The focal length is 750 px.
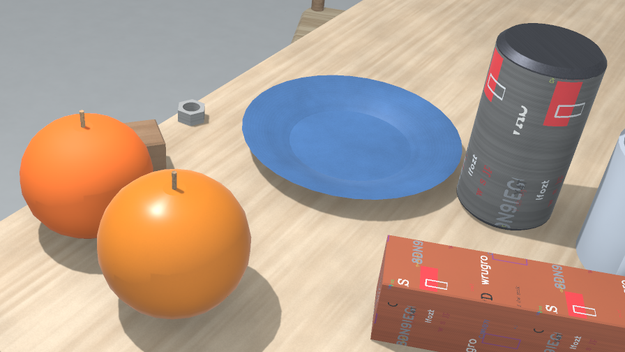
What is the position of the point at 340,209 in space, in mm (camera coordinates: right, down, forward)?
(18, 22, 499)

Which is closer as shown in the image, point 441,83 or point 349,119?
point 349,119

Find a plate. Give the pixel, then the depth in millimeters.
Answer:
(351,137), 562 millimeters

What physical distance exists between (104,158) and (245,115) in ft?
0.505

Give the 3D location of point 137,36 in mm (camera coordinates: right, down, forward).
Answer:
(-566, -451, 2431)

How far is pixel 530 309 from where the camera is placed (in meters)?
0.380

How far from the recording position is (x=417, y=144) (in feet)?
1.830

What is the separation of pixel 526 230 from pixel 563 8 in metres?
0.402

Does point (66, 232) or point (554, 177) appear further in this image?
point (554, 177)

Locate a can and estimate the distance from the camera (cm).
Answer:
(529, 123), 44.6 cm

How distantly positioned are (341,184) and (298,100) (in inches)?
4.28

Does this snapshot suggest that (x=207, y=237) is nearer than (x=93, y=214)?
Yes

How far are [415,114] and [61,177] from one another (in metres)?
0.282

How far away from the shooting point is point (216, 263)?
372mm

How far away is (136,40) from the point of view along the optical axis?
2407 mm

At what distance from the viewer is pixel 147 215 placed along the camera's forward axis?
368 millimetres

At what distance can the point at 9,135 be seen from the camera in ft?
6.348

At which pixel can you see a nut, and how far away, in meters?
(191, 112), 0.555 meters

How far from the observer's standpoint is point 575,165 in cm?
56.9

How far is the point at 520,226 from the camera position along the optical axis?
0.491 metres
